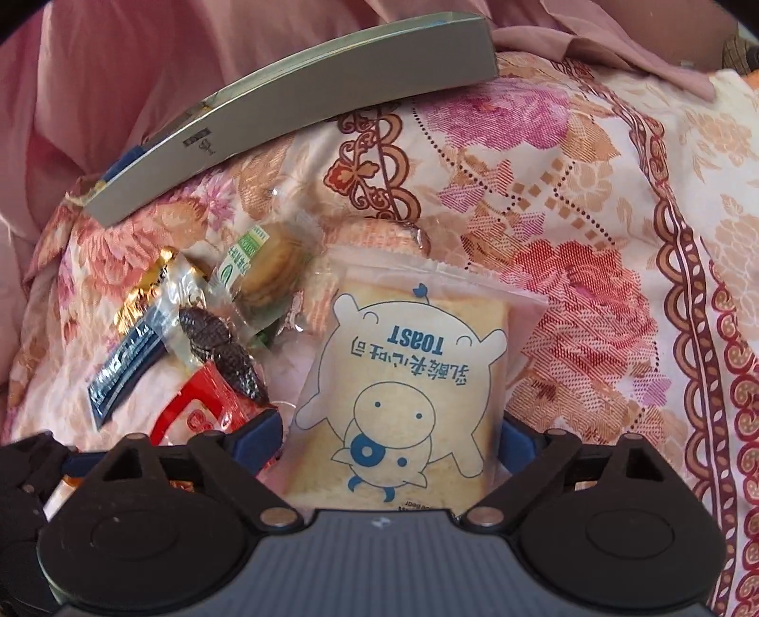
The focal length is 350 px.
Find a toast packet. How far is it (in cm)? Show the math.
Position in the image: (407, 379)
Edges: (311, 370), (500, 423)
Apparent size = √((500 - 311)² + (423 - 370)²) = 196 px
Actual size ≈ 7.0 cm
Distance from the camera = focal length · actual size / apparent size = 350 · 7.0 / 196 = 12.5 cm
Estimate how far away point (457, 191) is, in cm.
17.1
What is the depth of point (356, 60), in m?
0.14
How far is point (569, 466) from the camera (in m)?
0.07
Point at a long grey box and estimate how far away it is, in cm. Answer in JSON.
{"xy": [294, 118], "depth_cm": 17.1}
